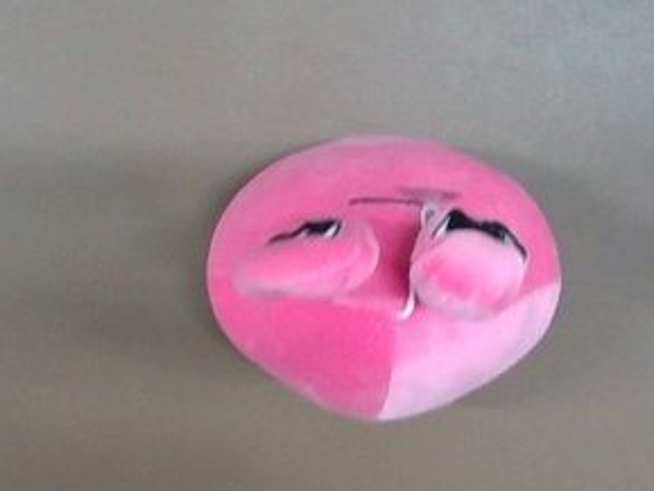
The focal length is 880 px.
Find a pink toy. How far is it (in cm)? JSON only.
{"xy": [381, 265], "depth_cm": 39.2}
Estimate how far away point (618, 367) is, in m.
0.537
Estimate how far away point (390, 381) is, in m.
0.422
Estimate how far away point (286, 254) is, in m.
0.361
